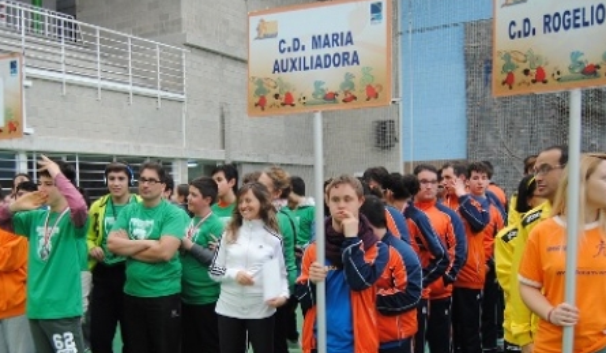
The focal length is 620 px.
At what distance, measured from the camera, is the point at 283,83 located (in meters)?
2.96

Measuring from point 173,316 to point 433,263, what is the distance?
1.77m

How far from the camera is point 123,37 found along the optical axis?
1500 centimetres

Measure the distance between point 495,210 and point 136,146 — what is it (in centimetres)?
896

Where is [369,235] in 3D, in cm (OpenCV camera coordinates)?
(32, 28, 306)

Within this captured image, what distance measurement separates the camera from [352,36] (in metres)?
2.82

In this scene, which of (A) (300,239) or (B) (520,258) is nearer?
(B) (520,258)

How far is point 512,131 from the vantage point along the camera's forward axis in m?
15.9

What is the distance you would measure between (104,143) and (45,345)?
8.60 m

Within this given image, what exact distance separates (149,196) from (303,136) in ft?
48.0

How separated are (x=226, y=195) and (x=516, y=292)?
2566mm

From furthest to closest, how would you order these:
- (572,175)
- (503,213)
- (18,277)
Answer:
1. (503,213)
2. (18,277)
3. (572,175)

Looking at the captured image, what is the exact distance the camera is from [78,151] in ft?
37.1

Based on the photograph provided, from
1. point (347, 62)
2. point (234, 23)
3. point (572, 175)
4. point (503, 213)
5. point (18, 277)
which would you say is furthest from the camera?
point (234, 23)

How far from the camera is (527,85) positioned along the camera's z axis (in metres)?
2.53

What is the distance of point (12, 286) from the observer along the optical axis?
402 cm

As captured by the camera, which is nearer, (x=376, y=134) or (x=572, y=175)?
(x=572, y=175)

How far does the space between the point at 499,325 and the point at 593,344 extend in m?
4.12

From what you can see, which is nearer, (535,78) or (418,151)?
(535,78)

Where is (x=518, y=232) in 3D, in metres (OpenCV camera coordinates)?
(1.05, 0.28, 3.16)

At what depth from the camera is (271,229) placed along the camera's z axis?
3.98 metres

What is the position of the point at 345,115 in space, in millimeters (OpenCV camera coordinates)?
(1185, -1750, 18155)

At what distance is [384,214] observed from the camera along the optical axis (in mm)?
3240
